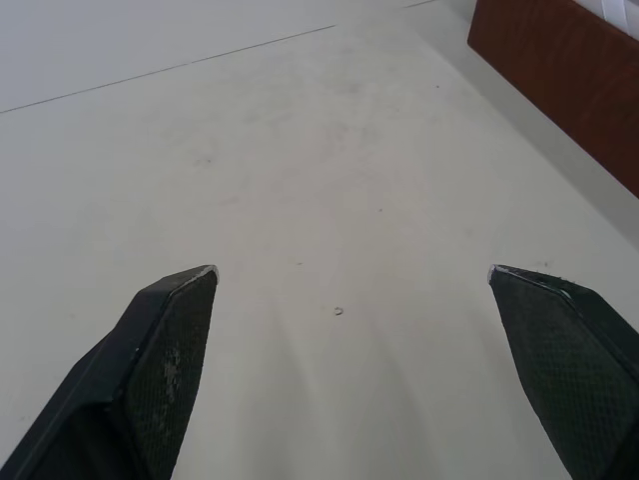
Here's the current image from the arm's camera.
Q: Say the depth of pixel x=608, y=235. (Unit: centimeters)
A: roughly 17 cm
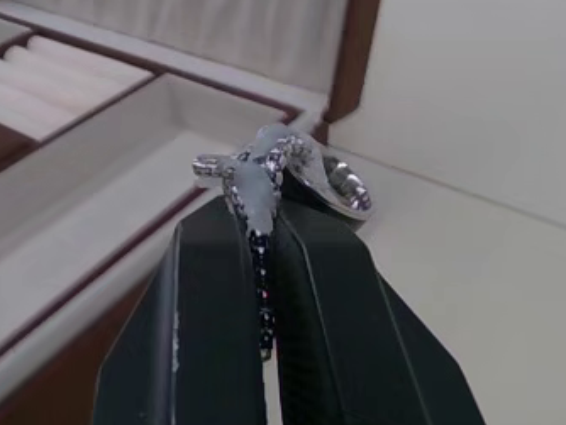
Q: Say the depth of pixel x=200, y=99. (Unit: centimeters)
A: roughly 27 cm
